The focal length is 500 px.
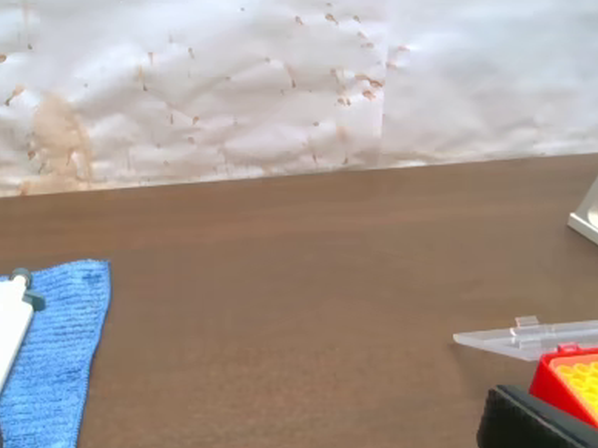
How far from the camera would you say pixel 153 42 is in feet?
1.78

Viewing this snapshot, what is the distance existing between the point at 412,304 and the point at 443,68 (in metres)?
0.35

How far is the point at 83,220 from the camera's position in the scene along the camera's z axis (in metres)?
0.52

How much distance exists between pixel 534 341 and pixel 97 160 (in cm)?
48.1

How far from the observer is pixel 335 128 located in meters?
0.64

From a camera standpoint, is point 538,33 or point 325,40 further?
point 538,33

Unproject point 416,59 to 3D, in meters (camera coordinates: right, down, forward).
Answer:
(0.139, -0.198, 0.629)

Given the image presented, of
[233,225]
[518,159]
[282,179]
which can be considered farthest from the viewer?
[518,159]

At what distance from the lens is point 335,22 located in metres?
0.58

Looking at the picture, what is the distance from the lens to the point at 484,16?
2.068ft

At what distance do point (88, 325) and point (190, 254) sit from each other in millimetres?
127

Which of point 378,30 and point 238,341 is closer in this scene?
point 238,341

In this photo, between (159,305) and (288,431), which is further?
(159,305)

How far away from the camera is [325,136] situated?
63.7cm

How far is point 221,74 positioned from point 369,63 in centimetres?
17.7

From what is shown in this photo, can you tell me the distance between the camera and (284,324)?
387 millimetres

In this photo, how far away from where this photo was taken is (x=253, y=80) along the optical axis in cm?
58.7

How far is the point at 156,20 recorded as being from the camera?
1.752 feet

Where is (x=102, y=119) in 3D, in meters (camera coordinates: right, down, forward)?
(-0.229, -0.123, 0.560)

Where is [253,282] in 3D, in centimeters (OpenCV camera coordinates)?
(-4.0, 5.1, 43.3)

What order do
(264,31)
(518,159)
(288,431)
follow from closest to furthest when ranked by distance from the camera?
1. (288,431)
2. (264,31)
3. (518,159)

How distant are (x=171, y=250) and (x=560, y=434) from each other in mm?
427

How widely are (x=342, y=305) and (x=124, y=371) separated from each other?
178 mm
